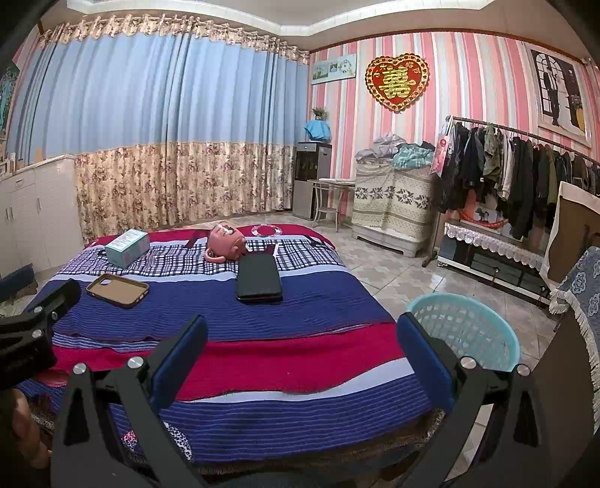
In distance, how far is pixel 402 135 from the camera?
7.173ft

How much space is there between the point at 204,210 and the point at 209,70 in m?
1.739

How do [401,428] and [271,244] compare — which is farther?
[271,244]

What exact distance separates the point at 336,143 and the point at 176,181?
2058 millimetres

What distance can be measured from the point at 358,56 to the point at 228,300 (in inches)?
129.15

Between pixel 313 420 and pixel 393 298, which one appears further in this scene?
pixel 393 298

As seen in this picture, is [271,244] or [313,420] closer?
[313,420]

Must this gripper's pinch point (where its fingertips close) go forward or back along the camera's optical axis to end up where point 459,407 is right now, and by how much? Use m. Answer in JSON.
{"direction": "back", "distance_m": 0.087}

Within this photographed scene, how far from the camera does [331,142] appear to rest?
2.894m

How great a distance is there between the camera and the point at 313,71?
108.71 inches

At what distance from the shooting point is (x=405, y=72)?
1886mm

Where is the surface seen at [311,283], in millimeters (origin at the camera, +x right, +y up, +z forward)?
(20, -72, 439)

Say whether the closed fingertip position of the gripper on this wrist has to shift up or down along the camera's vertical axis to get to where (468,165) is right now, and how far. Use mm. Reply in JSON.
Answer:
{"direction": "up", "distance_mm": 664}

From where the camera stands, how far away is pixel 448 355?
2.73 inches

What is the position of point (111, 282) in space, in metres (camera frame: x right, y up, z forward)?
(-0.401, -0.078, 0.362)

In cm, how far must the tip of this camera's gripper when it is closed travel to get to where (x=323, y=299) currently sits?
27.5

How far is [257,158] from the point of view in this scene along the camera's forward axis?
279.8cm

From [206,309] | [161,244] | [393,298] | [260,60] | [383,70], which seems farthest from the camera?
[260,60]

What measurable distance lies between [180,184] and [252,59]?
184.8 cm

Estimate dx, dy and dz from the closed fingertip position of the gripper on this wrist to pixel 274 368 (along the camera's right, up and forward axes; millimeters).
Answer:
(-33, -110, 120)

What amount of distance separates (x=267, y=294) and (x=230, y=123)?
8.736 ft

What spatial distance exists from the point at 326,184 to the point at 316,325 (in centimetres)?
247.9

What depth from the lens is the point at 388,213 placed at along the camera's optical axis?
6.682 ft

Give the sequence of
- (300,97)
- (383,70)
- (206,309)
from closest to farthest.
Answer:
(206,309) < (383,70) < (300,97)

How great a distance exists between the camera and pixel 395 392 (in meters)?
0.216

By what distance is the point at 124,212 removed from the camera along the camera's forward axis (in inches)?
74.60

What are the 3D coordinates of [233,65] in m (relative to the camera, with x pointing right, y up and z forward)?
(-0.828, 2.204, 2.091)
